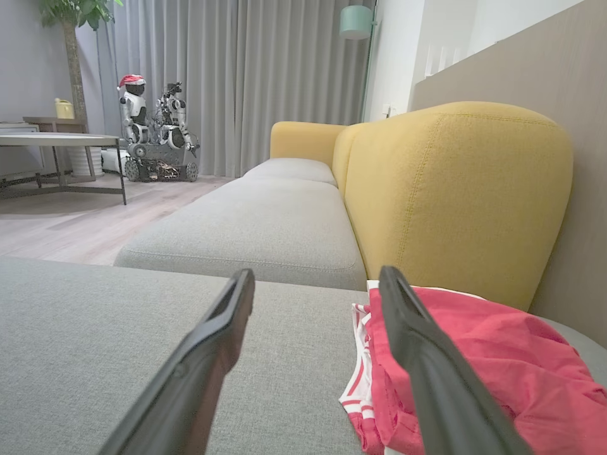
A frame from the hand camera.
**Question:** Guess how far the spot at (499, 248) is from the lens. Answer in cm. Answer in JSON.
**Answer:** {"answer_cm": 55.1}

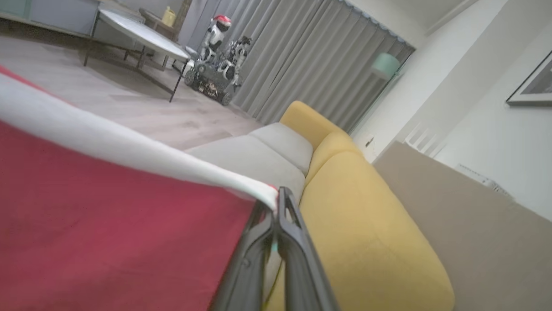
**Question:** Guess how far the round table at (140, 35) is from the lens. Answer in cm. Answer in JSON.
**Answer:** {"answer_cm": 178.4}

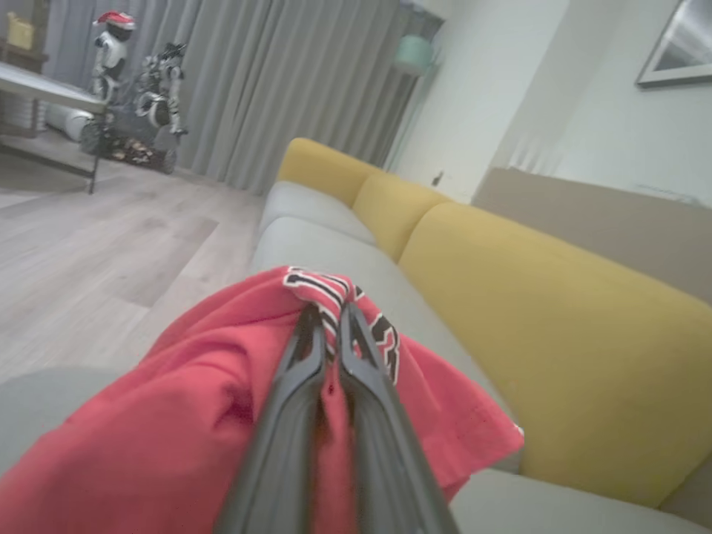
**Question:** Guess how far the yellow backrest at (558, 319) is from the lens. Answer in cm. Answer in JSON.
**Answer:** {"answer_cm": 78.2}

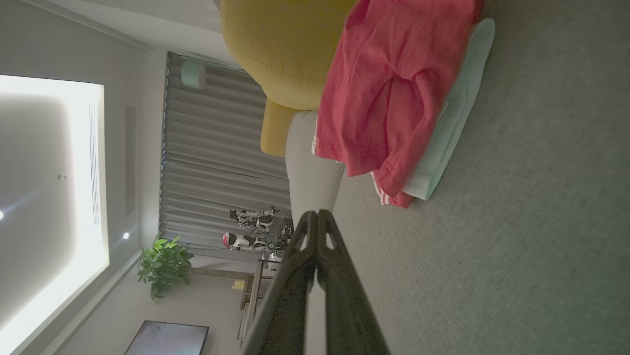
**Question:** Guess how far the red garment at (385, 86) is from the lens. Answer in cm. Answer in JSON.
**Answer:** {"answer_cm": 19.2}

